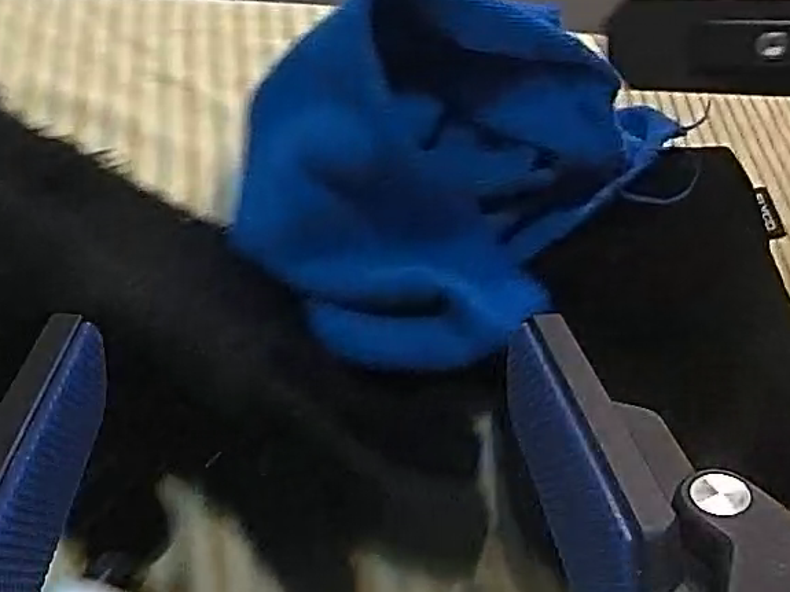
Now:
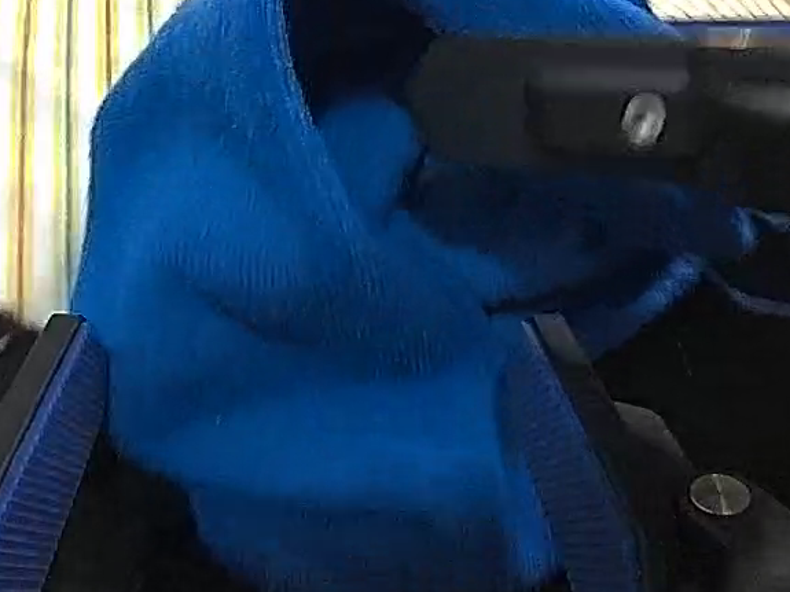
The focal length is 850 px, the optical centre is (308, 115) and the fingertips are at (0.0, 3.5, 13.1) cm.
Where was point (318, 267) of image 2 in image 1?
[386, 165]
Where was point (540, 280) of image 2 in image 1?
[515, 183]
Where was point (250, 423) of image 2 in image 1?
[339, 261]
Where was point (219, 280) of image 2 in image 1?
[328, 169]
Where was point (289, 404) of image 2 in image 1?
[362, 250]
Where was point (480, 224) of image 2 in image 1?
[477, 155]
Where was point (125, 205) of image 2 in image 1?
[272, 133]
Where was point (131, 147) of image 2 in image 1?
[275, 101]
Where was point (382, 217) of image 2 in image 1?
[420, 141]
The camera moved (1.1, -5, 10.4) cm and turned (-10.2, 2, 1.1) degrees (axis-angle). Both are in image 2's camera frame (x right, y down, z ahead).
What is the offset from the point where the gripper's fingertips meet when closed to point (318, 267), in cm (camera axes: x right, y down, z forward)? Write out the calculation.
Match in image 1: (386, 165)
Lens distortion: small
Without the rotation = (386, 165) rotated by (10.2, -2, -1.1) degrees = (356, 12)
Disparity in y = 12 − 267 = -255 px
Pixels from centre = 12 − 115 = -103 px
Depth = (focal length × move down − pixels from centre × move ahead) / disparity = (850 × (-5) − (-103) × 10.4) / (-255) = (-4250 − (-1071.2)) / (-255) = -3178.8 / (-255) = 12.5 cm
Right of the camera = (x − centre x) × depth / focal length = (318 − 308) × 12.5 / 850 = 0.1 cm
Down from the camera = (y − centre y) × depth / focal length = (267 − 115) × 12.5 / 850 = 2.2 cm
From the fingertips = (right, down, depth) − fingertips = (0.1, 2.2, 12.5) − (0.0, 3.5, 13.1) = (0.1, -1.3, -0.6) cm
Between the fingers? maybe
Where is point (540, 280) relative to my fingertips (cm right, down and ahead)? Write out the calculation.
Match in image 1: (515, 183)
Lens distortion: small
Without the rotation = (515, 183) rotated by (10.2, -2, -1.1) degrees = (484, 28)
Disparity in y = 28 − 280 = -252 px
Pixels from centre = 28 − 115 = -87 px
Depth = (focal length × move down − pixels from centre × move ahead) / disparity = (850 × (-5) − (-87) × 10.4) / (-252) = (-4250 − (-904.8)) / (-252) = -3345.2 / (-252) = 13.3 cm
Right of the camera ≈ 3.8 cm
Down from the camera ≈ 2.7 cm
From the fingertips = (right, down, depth) − fingertips = (3.8, 2.7, 13.3) − (0.0, 3.5, 13.1) = (3.8, -0.8, 0.2) cm
Between the fingers? maybe
